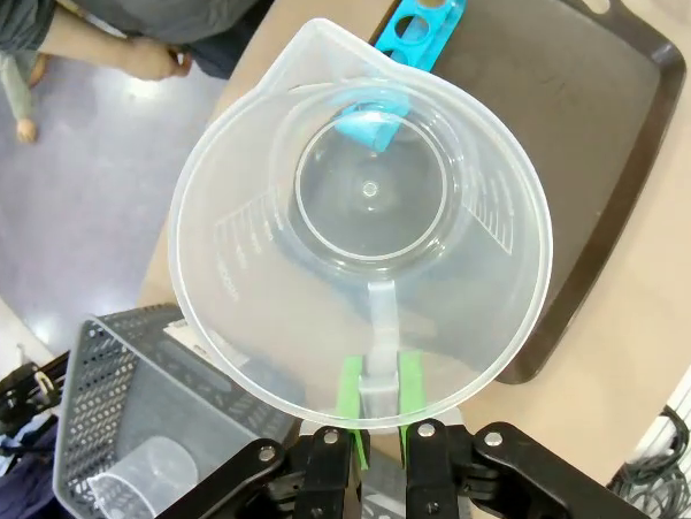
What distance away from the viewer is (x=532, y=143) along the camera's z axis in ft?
1.158

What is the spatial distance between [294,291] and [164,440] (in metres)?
0.429

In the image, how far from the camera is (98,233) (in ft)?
5.056

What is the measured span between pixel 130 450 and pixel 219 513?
53.1 cm

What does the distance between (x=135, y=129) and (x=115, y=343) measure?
1.344 m

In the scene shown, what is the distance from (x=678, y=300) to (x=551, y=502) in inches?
16.10

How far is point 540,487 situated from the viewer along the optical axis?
0.246 ft

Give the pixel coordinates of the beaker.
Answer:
(361,215)

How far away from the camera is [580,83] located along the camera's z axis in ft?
1.102

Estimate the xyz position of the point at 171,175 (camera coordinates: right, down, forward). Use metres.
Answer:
(-0.640, -0.312, 1.432)

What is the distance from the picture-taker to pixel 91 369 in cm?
37.2

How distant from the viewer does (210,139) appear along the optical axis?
95mm

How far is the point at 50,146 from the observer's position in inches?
61.61

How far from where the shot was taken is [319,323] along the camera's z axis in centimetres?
15.2

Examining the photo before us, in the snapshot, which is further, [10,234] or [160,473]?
[10,234]

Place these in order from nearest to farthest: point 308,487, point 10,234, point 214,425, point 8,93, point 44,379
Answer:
point 308,487, point 214,425, point 44,379, point 8,93, point 10,234

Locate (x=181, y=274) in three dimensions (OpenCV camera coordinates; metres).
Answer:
(-0.044, 0.004, 0.105)

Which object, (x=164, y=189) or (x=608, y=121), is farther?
(x=164, y=189)
